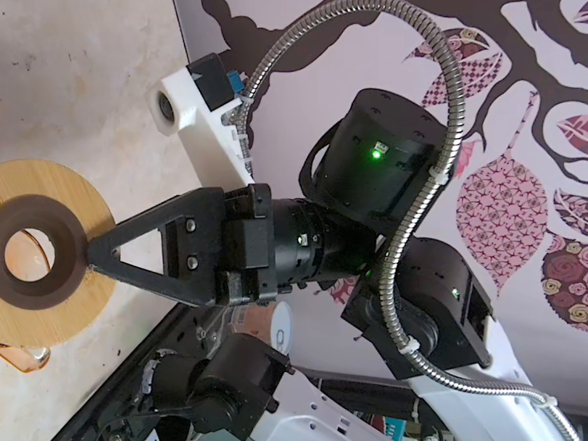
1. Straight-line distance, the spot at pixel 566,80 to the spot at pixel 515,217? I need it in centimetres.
Somewhere around 14.5 centimetres.
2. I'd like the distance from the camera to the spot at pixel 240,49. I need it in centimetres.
Depth: 68.6 centimetres.
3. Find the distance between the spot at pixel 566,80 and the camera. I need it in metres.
The camera is 0.596 metres from the spot at pixel 566,80.
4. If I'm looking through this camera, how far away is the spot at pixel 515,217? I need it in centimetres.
About 66.4 centimetres.
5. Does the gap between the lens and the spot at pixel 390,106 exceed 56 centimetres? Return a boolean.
False
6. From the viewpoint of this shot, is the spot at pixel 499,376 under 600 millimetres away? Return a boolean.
True
